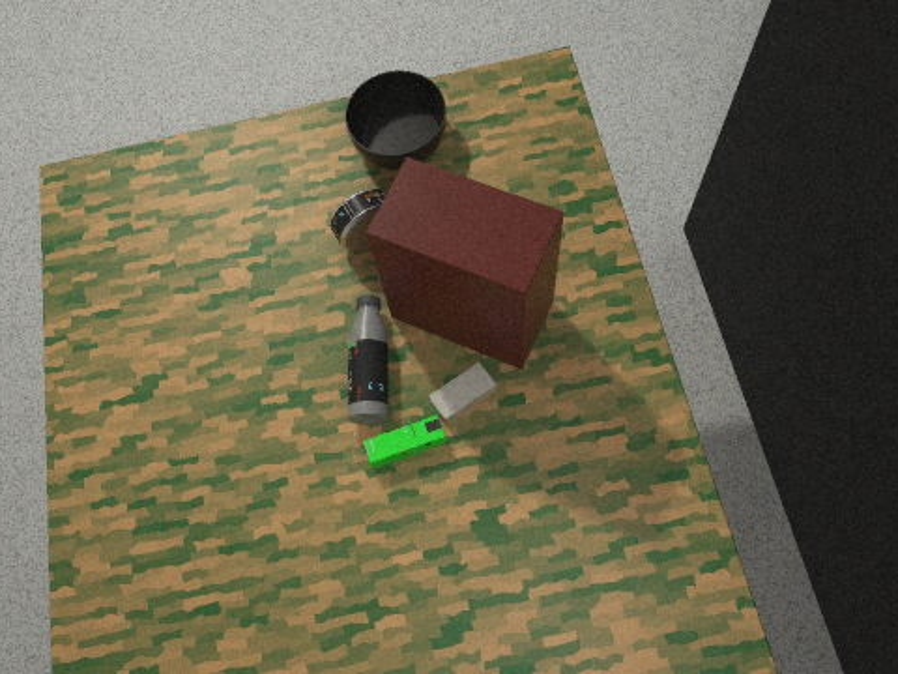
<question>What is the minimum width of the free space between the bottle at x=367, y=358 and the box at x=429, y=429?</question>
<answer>About 1.7 cm.</answer>
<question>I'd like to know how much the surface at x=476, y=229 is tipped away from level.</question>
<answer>About 0°.</answer>
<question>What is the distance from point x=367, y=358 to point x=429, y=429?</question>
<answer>About 11.1 cm.</answer>
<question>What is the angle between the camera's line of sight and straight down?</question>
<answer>About 22°.</answer>
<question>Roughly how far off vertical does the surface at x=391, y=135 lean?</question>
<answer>About 90°.</answer>
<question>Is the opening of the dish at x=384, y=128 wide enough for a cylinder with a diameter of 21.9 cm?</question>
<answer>No.</answer>
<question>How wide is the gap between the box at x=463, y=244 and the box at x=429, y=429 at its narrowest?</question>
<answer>About 9.9 cm.</answer>
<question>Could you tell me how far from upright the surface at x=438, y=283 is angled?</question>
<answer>About 0°.</answer>
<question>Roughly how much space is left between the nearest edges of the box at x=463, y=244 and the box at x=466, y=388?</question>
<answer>About 1.8 cm.</answer>
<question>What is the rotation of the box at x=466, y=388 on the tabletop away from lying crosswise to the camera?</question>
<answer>About 35°.</answer>
